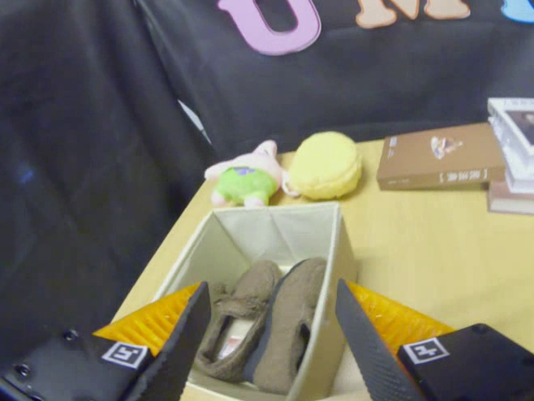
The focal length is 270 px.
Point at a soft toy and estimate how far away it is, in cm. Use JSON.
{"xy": [248, 176], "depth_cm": 61.0}
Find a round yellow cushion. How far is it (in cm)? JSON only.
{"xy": [327, 161], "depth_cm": 54.2}
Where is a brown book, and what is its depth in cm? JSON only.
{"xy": [439, 157], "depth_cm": 48.4}
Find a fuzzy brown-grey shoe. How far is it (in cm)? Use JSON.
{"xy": [244, 306], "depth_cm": 33.9}
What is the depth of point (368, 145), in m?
0.693
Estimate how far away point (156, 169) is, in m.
0.846
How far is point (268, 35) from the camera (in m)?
0.749
